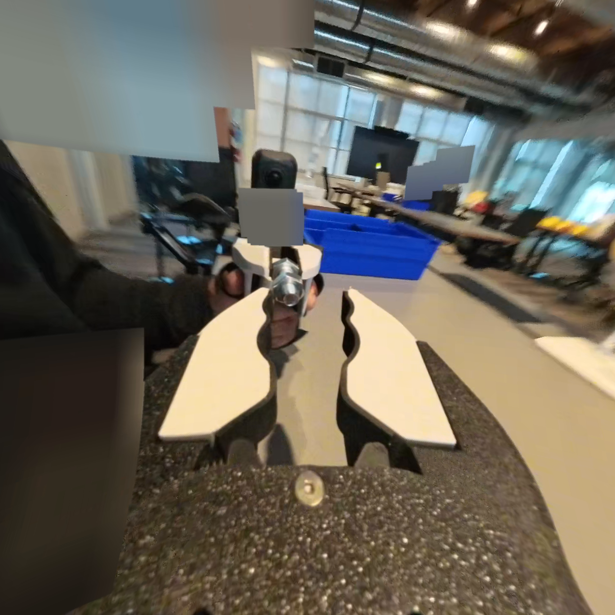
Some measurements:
[request] Tell me the distance between the nut at 287,283 and the white sheet at 582,359.
[A] 16.4 cm [B] 30.2 cm [C] 101.7 cm [D] 55.4 cm
[reply] D
[request] Which is further into the scene, point 399,406 or the white sheet at 582,359?
[A] the white sheet at 582,359 [B] point 399,406
[reply] A
[request] Distance between point 141,554 and point 17,224 please
[A] 31.6 cm [B] 133.6 cm [C] 15.4 cm [D] 65.0 cm
[reply] A
[request] How far off is point 17,224 from whoever took this picture?
[A] 22.7 cm [B] 11.8 cm
[reply] A
[request] Give the depth of the nut at 287,283 relative to the camera.
[A] 14.5 cm [B] 7.8 cm
[reply] A
[request] What distance is point 141,554 from the camera at?
[A] 4.1 cm [B] 2.7 cm
[reply] A
[request] Along the viewing direction, how far away is point 547,78?
[A] 428.0 cm [B] 797.1 cm
[reply] A
